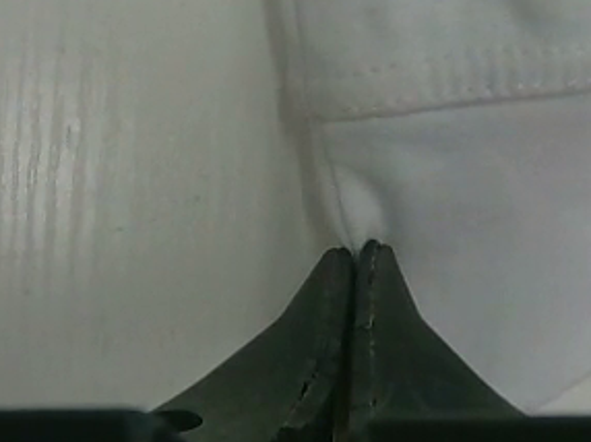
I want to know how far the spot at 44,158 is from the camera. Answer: ~0.157 meters
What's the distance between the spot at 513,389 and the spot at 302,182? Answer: ~0.059 meters
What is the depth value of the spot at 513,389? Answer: ~0.163 meters
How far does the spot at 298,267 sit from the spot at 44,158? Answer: ~0.052 meters
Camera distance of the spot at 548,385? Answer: ~0.164 meters
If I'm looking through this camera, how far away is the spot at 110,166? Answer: ~0.158 meters
